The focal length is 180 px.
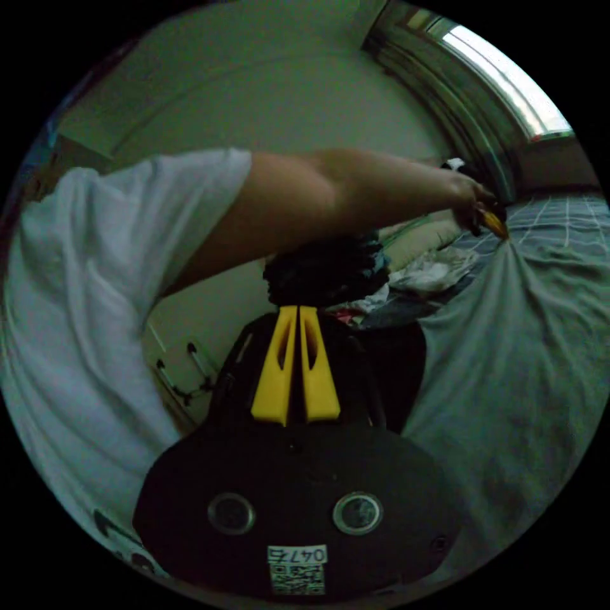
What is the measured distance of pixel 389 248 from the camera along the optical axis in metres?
0.74

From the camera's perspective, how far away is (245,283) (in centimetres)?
132.5

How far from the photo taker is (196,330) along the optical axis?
4.189 ft

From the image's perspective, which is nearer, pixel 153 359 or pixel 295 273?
pixel 295 273

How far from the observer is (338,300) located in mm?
557

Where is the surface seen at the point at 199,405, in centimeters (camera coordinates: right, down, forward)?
(-93.6, 84.2, 125.4)

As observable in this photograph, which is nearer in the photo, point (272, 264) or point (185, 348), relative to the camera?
point (272, 264)

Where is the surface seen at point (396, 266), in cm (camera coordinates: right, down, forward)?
(38.3, -17.9, 69.3)

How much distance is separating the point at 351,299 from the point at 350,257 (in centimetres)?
13.1

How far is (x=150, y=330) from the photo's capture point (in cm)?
117.3

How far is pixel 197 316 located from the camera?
1.28m

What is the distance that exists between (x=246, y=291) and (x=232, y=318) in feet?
0.79

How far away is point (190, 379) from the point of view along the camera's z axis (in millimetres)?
1261

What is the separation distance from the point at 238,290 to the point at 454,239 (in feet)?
4.89

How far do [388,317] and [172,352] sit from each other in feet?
5.21

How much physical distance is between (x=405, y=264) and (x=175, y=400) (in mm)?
1945

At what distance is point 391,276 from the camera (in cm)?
68.3

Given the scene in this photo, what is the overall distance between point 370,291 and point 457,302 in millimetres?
270

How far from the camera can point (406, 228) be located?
0.79m

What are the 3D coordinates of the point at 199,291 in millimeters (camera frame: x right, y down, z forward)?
(-858, -134, 1281)

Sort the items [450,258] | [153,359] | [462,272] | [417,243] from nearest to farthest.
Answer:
[462,272] → [450,258] → [417,243] → [153,359]

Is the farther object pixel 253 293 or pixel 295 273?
pixel 253 293

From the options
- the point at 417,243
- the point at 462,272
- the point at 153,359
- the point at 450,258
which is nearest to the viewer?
the point at 462,272
